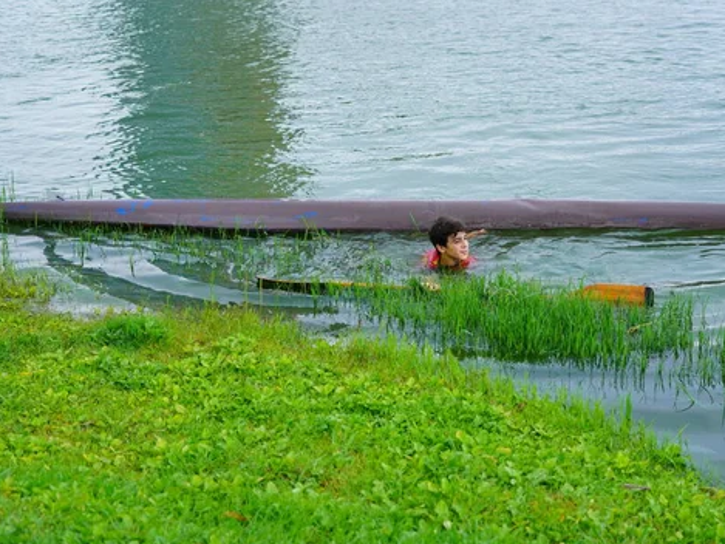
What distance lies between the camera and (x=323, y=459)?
587 centimetres

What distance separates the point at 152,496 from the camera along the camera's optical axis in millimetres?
5198

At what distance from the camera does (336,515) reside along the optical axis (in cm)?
510

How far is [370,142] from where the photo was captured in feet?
54.6

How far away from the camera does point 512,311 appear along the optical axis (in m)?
8.69

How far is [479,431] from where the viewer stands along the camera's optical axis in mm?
6346

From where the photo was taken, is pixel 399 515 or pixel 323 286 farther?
pixel 323 286

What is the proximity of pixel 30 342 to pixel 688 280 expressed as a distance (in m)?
5.86

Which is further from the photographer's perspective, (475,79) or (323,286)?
(475,79)

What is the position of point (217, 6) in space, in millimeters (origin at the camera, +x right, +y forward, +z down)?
(-3956, 30418, -7218)

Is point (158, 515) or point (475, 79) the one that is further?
point (475, 79)

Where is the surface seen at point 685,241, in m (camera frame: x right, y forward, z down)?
(3.30, 11.38, -0.31)

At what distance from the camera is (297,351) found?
823cm

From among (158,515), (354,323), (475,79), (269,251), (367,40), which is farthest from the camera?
(367,40)

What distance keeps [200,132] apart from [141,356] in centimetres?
1014

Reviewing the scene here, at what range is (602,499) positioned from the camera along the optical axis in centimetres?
552

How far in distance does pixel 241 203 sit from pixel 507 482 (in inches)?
290

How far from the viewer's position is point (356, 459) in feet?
19.4

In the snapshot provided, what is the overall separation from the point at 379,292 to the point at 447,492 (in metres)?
4.32

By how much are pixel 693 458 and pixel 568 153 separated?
9117 millimetres

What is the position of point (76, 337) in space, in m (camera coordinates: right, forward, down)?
(-2.11, 8.28, 0.48)

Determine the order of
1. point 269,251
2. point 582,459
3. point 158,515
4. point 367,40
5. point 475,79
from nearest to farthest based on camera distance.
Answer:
point 158,515, point 582,459, point 269,251, point 475,79, point 367,40

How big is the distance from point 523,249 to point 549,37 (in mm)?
13115
